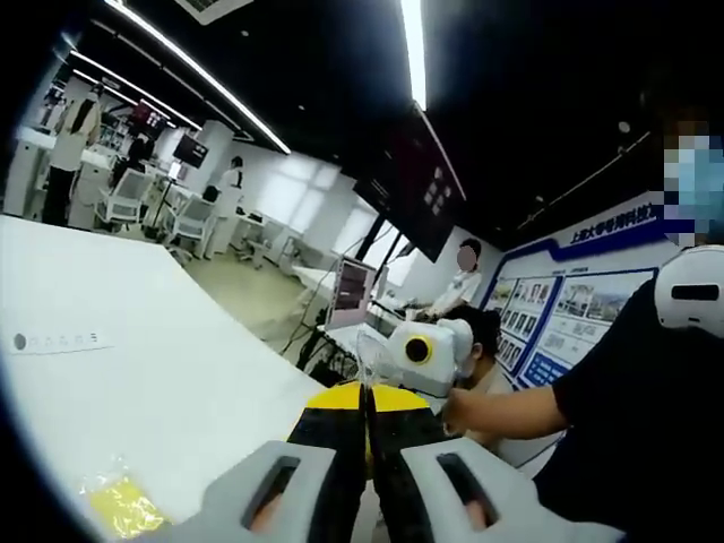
The spot at pixel [313, 187] has a depth from the camera of 15.8ft.
The spot at pixel [330, 158] has a depth from the camera of 15.8ft.
The spot at pixel [432, 293] has a depth from the camera of 14.2ft.
The spot at pixel [416, 272] has a depth from the camera of 14.4ft.
